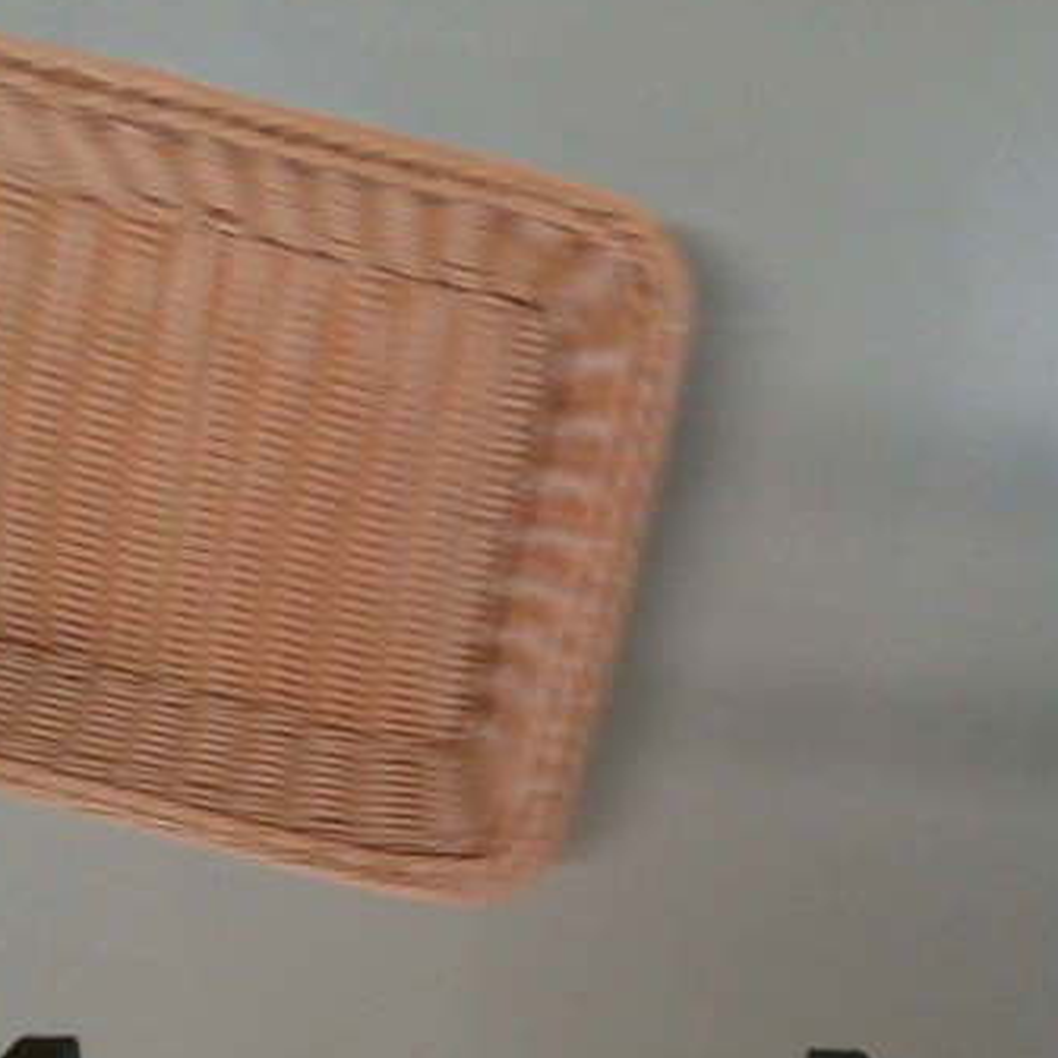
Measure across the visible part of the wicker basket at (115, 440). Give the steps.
True size ~ 24.1 cm
Edges: (11, 786), (190, 85)
Size in the image = sqrt((190 - 11)**2 + (786 - 85)**2) = 723 px
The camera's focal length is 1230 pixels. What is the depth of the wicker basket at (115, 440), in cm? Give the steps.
Depth = focal length * true size / size in the image = 1230 * 24.1 / 723 = 41.0 cm
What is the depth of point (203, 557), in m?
0.464
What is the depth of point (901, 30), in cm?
41.8
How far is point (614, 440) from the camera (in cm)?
39.8
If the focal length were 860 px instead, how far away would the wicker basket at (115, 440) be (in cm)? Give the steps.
Depth = focal length * true size / size in the image = 860 * 24.1 / 723 = 28.7 cm
